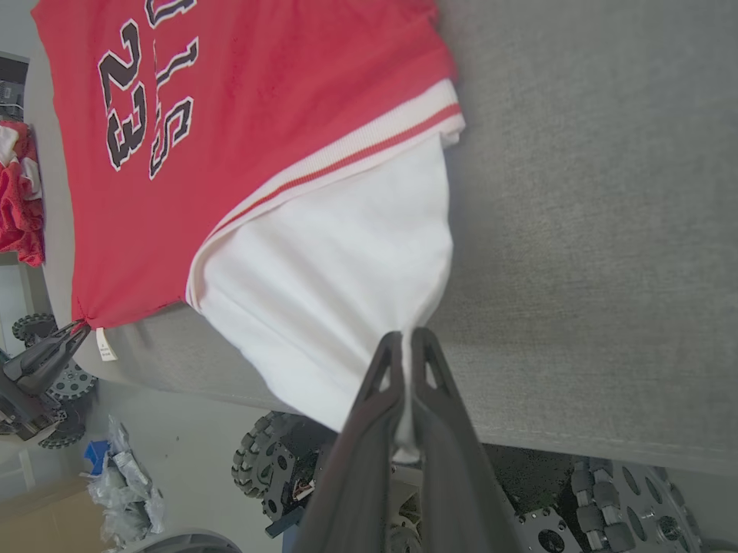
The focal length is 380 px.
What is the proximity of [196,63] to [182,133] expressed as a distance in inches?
1.54

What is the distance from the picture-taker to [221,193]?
20.3 centimetres

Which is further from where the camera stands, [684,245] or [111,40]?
[111,40]

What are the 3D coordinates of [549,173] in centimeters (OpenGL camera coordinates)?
(5.4, 3.1, -11.1)

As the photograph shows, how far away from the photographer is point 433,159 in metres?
0.126

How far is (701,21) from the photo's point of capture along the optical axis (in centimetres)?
8.2

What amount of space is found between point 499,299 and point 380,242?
0.046 m

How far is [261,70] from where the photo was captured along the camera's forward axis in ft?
0.570

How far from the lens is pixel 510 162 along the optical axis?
0.118m

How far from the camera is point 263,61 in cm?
17.3

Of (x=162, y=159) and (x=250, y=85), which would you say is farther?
(x=162, y=159)

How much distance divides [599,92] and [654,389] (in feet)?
0.278

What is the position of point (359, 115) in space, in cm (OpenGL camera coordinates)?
(-0.4, 6.0, -14.2)

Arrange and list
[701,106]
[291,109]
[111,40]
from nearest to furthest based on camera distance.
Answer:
[701,106], [291,109], [111,40]

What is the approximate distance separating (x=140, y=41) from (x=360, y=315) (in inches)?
9.88

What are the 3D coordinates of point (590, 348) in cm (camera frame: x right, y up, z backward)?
(6.7, -2.2, -11.1)

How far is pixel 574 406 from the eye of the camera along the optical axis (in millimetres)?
116

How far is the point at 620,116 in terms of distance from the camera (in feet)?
0.316

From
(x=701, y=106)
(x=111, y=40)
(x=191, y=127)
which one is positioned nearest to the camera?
(x=701, y=106)

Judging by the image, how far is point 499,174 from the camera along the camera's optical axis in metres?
0.121

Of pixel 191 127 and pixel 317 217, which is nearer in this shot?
pixel 317 217

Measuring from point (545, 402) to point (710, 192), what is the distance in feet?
0.254

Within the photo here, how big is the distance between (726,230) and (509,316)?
6.3 centimetres
